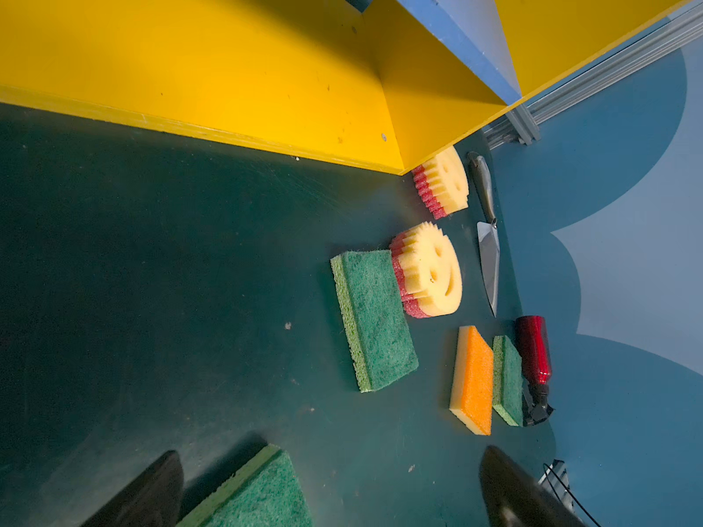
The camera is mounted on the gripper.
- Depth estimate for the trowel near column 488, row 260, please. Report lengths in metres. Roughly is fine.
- 0.55m.
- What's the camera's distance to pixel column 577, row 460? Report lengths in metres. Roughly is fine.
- 0.63m.
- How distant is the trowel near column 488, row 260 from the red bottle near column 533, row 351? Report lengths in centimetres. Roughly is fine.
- 18cm.
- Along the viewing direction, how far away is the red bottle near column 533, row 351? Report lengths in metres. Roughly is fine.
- 0.56m.
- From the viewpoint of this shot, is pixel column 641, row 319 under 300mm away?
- No.
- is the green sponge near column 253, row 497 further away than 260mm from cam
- No.
